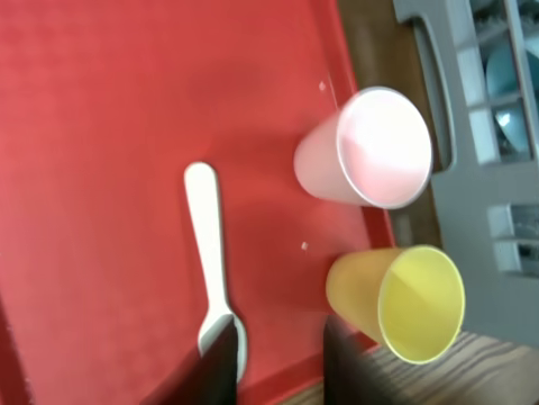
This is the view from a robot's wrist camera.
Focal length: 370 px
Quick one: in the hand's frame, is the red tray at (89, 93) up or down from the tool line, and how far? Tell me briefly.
A correction of 31 mm up.
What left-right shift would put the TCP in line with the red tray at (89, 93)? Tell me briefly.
Roughly 131 mm to the left.
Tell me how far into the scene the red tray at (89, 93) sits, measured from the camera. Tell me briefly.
Depth: 244 mm.
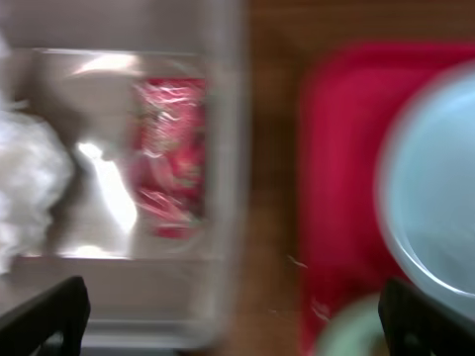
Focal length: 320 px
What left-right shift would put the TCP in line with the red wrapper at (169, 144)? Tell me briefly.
Roughly 43 mm to the left.
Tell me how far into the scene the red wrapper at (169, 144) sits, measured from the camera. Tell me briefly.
Depth: 209 mm.
